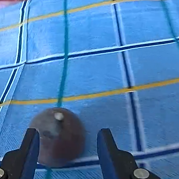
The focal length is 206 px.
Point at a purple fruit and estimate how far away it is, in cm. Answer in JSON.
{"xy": [57, 138], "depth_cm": 14.4}
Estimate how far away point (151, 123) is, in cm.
17.1
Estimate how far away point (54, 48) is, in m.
0.295
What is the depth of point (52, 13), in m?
0.318
